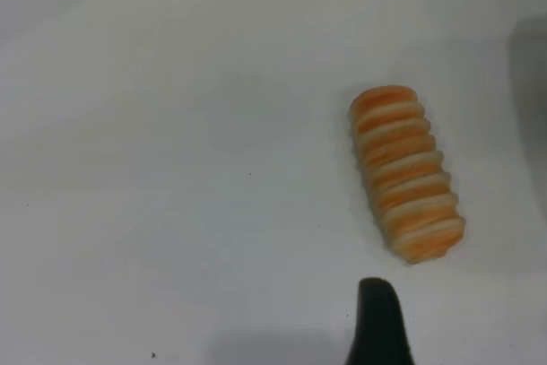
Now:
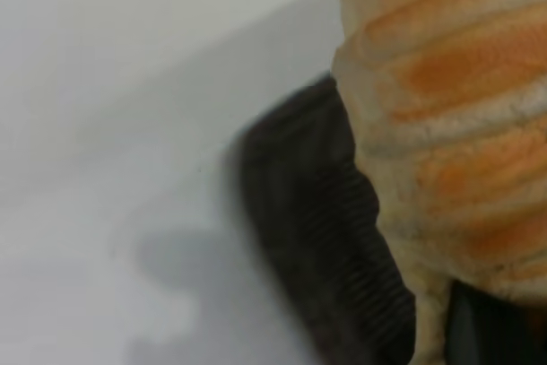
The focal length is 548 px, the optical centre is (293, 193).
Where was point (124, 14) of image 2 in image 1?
out of view
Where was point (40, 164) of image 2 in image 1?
[375, 39]
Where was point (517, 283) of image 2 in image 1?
moved
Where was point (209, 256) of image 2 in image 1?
[467, 117]
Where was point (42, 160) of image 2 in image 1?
[376, 36]
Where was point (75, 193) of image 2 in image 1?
[391, 60]
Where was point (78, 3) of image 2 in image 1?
out of view
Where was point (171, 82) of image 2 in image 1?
[466, 8]
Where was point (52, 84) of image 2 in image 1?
out of view
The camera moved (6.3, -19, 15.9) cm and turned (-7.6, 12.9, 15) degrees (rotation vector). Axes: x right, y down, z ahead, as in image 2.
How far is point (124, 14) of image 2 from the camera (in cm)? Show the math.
Same point in image 1: out of view, so can't triangulate
Estimated depth ≈ 34.2 cm
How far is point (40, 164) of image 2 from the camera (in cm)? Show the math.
Same point in image 1: (375, 39)
Lens distortion: small
Without the rotation = (375, 39) rotated by (7.6, -12.9, -15) degrees = (199, -43)
Disparity in y = -43 − 164 = -207 px
Pixels from centre = -43 − 193 = -236 px
Depth = (focal length × move down − pixels from centre × move ahead) ÷ disparity = (548 × (-19) − (-236) × 15.9) ÷ (-207) = (-10412 − (-3752.4)) ÷ (-207) = -6659.6 ÷ (-207) = 32.2 cm
